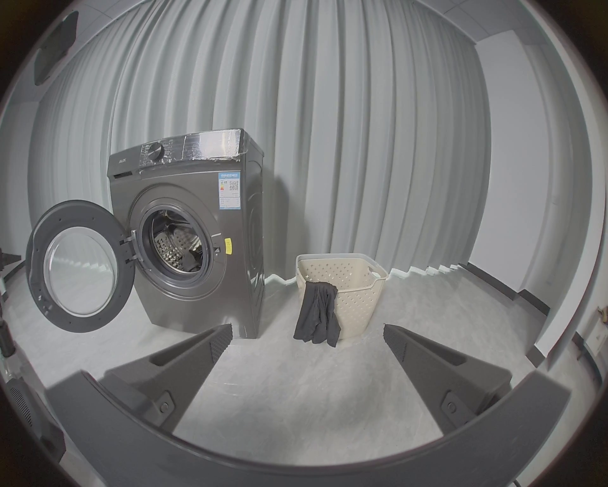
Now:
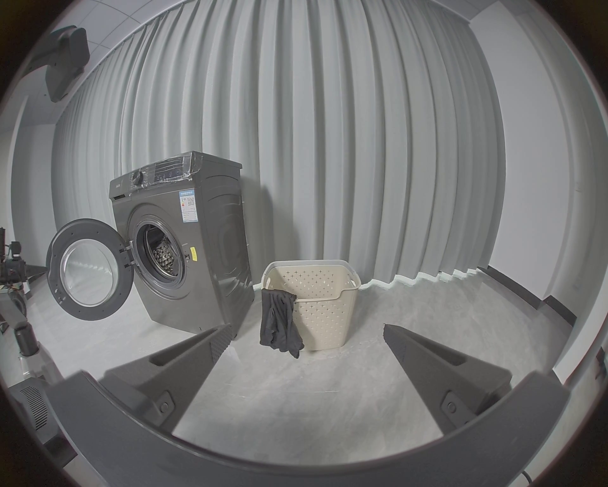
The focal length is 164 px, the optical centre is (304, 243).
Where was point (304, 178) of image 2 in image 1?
[321, 173]
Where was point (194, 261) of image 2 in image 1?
[227, 255]
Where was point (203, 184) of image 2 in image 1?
[247, 168]
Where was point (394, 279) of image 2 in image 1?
[390, 272]
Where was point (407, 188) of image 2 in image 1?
[409, 191]
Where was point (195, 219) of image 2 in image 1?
[236, 206]
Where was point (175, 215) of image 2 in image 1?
[208, 200]
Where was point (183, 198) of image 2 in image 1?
[223, 181]
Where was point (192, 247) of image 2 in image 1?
[227, 239]
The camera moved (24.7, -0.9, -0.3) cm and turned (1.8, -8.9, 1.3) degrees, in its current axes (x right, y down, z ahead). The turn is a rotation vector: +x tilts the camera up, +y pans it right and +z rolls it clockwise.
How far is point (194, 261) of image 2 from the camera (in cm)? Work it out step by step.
Match in image 1: (227, 255)
Lens distortion: too large to triangulate
Depth by eye ≈ 55.9 cm
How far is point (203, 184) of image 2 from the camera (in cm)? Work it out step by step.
Match in image 1: (247, 168)
Lens distortion: too large to triangulate
Depth by eye ≈ 50.6 cm
